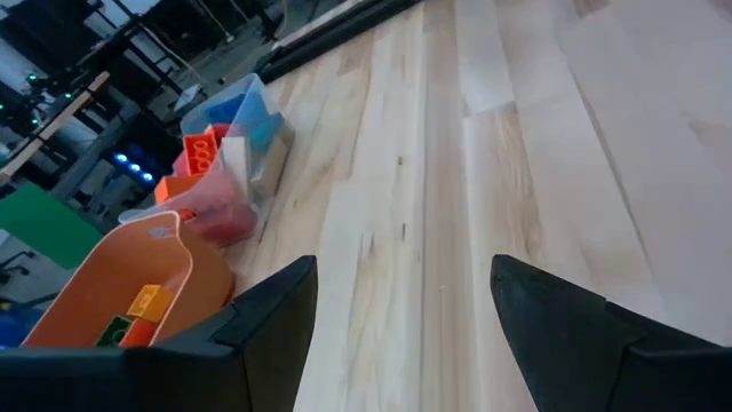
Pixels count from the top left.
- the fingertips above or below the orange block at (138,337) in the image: Above.
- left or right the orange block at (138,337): Left.
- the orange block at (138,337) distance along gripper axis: 148 millimetres.
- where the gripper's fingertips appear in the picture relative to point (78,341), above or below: Above.
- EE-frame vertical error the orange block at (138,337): Down: 144 millimetres.
